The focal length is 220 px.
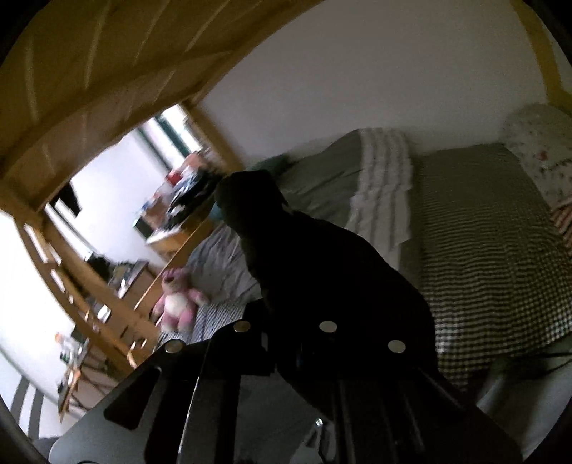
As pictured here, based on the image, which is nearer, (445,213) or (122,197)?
(445,213)

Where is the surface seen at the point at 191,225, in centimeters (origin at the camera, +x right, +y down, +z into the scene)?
(-61.2, -4.7, 131.1)

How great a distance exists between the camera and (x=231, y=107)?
1215 mm

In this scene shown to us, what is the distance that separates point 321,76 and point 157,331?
1.536 m

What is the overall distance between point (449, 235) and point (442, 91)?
70.0 centimetres

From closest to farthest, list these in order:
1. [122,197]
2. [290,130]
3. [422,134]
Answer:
[422,134] < [290,130] < [122,197]

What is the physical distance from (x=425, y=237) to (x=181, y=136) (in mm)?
2245

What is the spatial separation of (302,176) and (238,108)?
0.664 meters

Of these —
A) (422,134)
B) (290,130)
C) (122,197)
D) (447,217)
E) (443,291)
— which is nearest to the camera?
(443,291)

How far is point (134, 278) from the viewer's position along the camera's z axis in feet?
5.258

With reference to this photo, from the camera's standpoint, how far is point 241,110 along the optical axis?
3.964 feet

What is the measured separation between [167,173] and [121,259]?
113.2cm

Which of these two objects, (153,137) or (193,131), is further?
(153,137)

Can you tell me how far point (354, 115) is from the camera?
968 mm

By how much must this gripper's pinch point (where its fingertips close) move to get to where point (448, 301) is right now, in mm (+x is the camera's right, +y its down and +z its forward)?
(387, 130, 283)

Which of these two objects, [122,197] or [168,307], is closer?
[168,307]

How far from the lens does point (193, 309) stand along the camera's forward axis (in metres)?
0.991

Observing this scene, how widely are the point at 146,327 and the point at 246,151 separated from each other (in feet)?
4.183

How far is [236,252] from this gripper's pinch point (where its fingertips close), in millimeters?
863

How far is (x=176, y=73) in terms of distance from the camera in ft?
2.317

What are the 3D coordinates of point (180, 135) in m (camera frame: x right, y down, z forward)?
(-1.097, -0.999, 1.915)

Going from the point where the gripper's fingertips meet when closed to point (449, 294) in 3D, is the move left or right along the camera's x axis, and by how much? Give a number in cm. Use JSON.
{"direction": "right", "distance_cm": 39.6}

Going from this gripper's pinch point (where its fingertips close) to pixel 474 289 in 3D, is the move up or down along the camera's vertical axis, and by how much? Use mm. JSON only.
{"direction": "down", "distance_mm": 99}

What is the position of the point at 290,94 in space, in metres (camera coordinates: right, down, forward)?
(0.012, -0.745, 1.018)

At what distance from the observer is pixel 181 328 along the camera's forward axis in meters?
0.901

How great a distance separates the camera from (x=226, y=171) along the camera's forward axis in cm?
155.6

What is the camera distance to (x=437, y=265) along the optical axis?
1.616 ft
